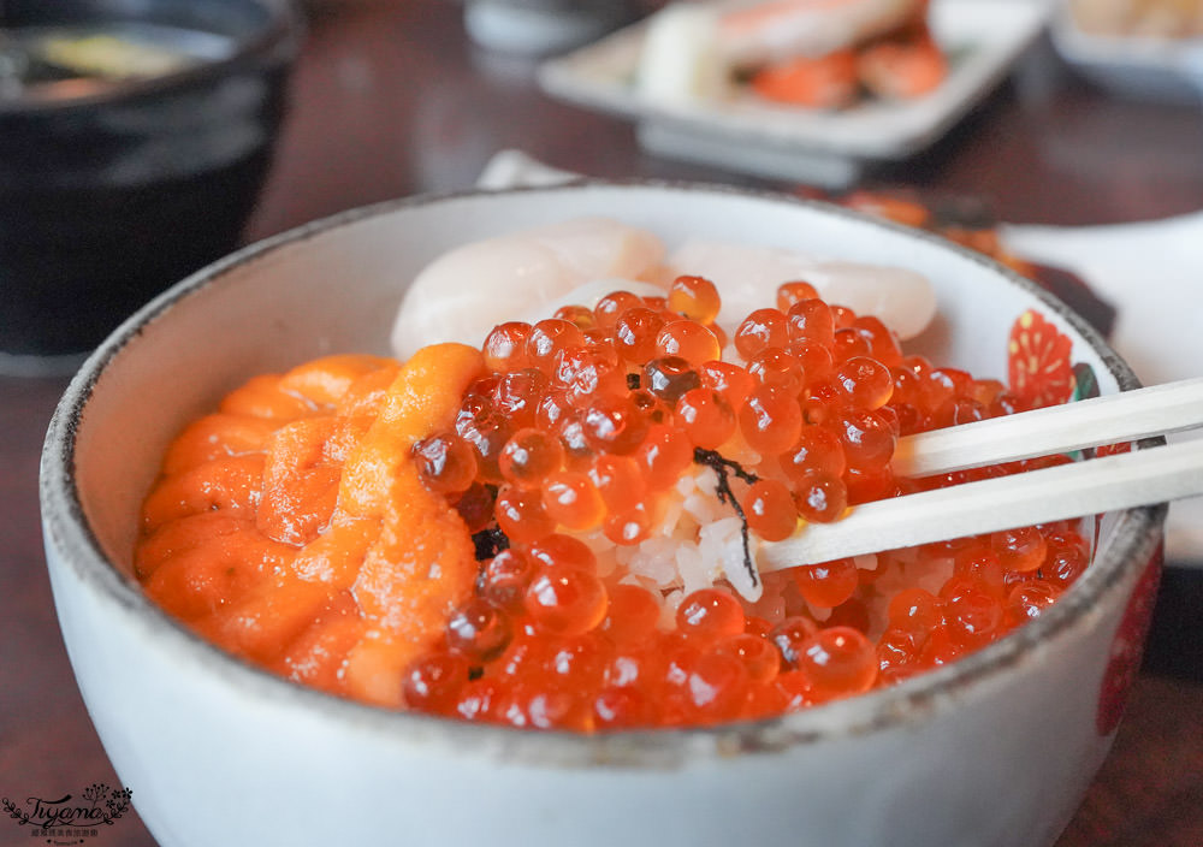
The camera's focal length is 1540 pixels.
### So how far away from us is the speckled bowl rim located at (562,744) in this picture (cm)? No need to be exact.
About 14 cm from the camera.

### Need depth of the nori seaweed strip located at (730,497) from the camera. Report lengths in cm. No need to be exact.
I'd estimate 18 cm.

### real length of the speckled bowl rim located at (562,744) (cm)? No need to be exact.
It's 10 cm long.

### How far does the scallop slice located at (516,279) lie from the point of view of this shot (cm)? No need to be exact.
23 cm from the camera.

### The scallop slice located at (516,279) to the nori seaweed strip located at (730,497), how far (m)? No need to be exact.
Around 0.06 m.

